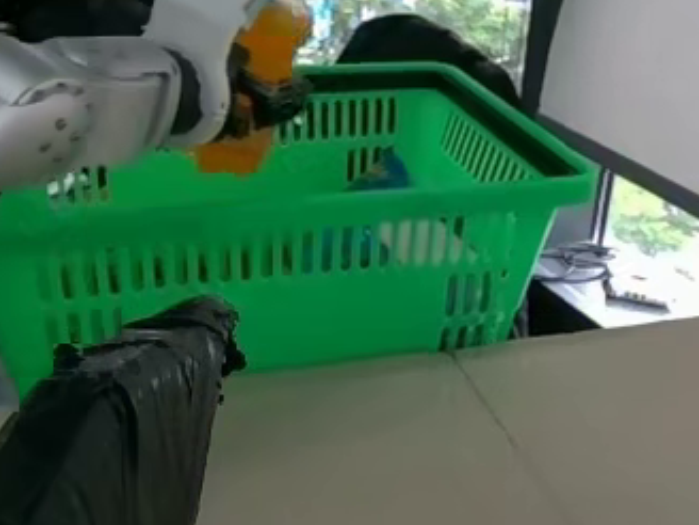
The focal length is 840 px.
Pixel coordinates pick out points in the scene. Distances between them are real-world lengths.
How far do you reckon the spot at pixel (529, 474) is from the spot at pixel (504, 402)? 7.3 centimeters
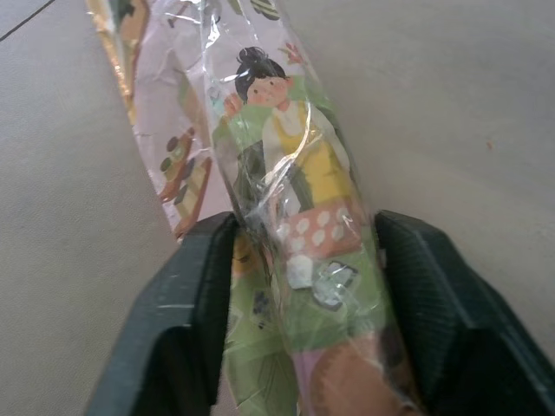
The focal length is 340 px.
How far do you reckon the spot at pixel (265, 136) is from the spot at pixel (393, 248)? 4.3 centimeters
